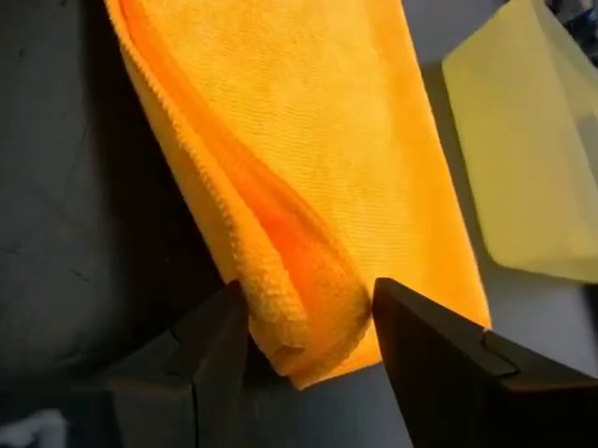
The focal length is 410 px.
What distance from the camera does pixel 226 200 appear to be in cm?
10.2

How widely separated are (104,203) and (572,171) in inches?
9.51

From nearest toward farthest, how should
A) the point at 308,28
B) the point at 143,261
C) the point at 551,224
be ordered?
the point at 143,261
the point at 308,28
the point at 551,224

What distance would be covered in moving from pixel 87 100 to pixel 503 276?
0.266 m

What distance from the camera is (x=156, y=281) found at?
11.5 centimetres

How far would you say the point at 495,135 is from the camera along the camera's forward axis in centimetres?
27.1

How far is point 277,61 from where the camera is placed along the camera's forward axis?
160 mm

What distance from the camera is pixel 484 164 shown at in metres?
0.274

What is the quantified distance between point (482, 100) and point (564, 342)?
196 mm

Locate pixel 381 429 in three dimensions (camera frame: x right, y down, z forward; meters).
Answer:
(0.033, 0.083, 0.164)

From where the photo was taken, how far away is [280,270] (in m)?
0.100

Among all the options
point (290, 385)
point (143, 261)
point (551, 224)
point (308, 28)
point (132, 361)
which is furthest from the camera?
point (551, 224)

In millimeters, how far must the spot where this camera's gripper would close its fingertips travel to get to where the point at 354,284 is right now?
12

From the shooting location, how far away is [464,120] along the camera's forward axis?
29.0 cm

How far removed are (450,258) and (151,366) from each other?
0.171 m

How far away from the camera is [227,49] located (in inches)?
5.68

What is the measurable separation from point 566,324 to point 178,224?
335mm

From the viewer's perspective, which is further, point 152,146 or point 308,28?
point 308,28

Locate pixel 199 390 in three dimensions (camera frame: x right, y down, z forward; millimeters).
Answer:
(-15, 25, 60)

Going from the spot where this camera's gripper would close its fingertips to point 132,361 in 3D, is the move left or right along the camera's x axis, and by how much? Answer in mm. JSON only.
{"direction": "left", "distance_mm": 29}

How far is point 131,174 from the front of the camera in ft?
0.389

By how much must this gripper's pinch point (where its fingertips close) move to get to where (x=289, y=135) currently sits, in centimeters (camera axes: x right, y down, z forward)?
(-0.7, -5.3, 4.4)

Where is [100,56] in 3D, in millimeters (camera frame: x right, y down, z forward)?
(-62, -52, 122)

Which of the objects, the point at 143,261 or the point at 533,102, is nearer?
the point at 143,261

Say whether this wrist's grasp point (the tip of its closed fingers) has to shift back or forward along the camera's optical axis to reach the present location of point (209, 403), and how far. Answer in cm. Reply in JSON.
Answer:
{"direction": "back", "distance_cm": 4.3}

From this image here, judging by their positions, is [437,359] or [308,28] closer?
[437,359]

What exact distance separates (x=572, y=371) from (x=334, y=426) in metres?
0.102
